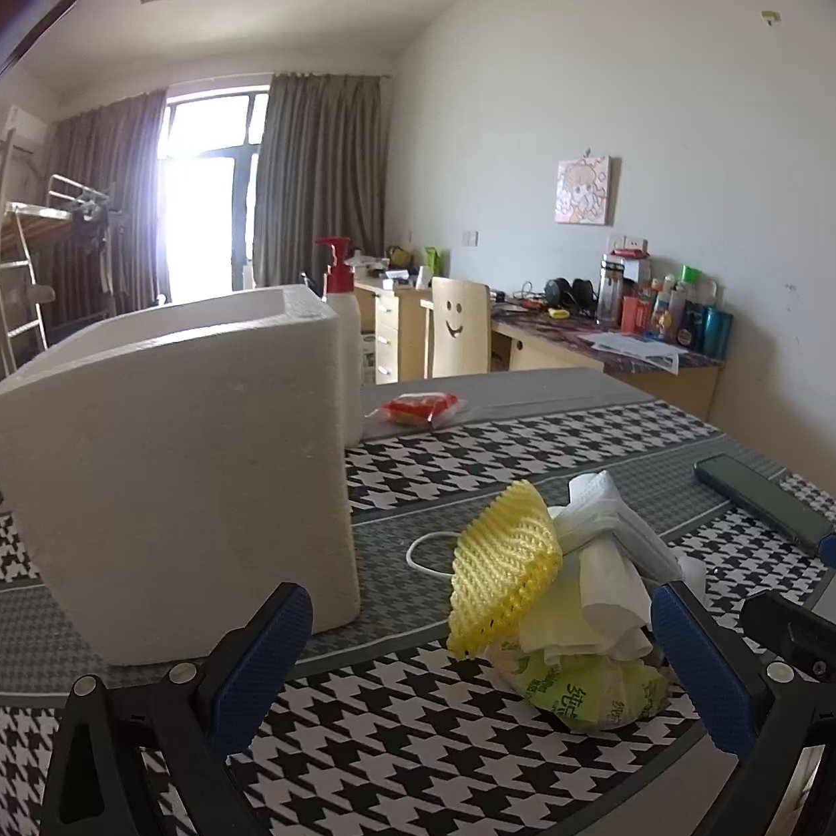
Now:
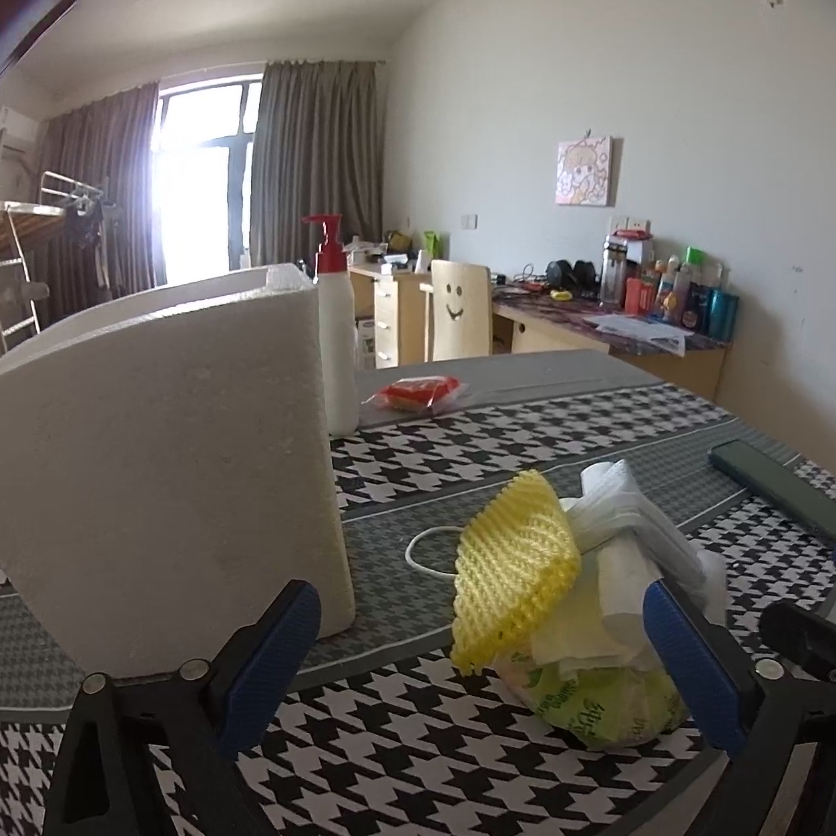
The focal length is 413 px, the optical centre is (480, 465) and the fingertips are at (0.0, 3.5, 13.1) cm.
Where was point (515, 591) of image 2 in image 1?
[504, 584]
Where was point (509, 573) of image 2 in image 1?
[500, 569]
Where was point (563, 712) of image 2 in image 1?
[548, 696]
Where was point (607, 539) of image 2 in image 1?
[588, 540]
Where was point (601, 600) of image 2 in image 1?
[582, 594]
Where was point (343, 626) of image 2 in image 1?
[348, 619]
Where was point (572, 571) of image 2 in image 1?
[554, 565]
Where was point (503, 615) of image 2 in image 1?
[494, 605]
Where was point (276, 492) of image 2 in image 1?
[297, 493]
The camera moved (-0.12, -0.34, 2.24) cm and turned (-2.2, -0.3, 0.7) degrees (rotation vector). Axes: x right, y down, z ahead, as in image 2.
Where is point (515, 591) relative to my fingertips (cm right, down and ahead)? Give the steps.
Match in image 1: (504, 584)
Lens distortion: small
Without the rotation = (504, 584) rotated by (2.2, 0.3, -0.7) degrees = (507, 567)
Disparity in y = 567 − 591 = -24 px
Pixels from centre = 567 − 465 = 102 px
Depth = (focal length × move down − pixels from centre × move ahead) / disparity = (413 × (-0.34) − 102 × 2.24) / (-24) = (-140.42 − 228.48) / (-24) = -368.9 / (-24) = 15.4 cm
Right of the camera ≈ 1.3 cm
Down from the camera ≈ 4.9 cm
Offset = (right, down, depth) − fingertips = (1.3, 4.9, 15.4) − (0.0, 3.5, 13.1) = (1.3, 1.4, 2.3) cm
Between the fingers? no
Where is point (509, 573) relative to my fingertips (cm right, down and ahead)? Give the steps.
Match in image 1: (500, 569)
Lens distortion: small
Without the rotation = (500, 569) rotated by (2.2, 0.3, -0.7) degrees = (503, 552)
Disparity in y = 552 − 573 = -21 px
Pixels from centre = 552 − 465 = 87 px
Depth = (focal length × move down − pixels from centre × move ahead) / disparity = (413 × (-0.34) − 87 × 2.24) / (-21) = (-140.42 − 194.88) / (-21) = -335.3 / (-21) = 16.0 cm
Right of the camera = (x − centre x) × depth / focal length = (509 − 480) × 16.0 / 413 = 1.1 cm
Down from the camera = (y − centre y) × depth / focal length = (573 − 465) × 16.0 / 413 = 4.2 cm
Offset = (right, down, depth) − fingertips = (1.1, 4.2, 16.0) − (0.0, 3.5, 13.1) = (1.1, 0.7, 2.9) cm
Between the fingers? no
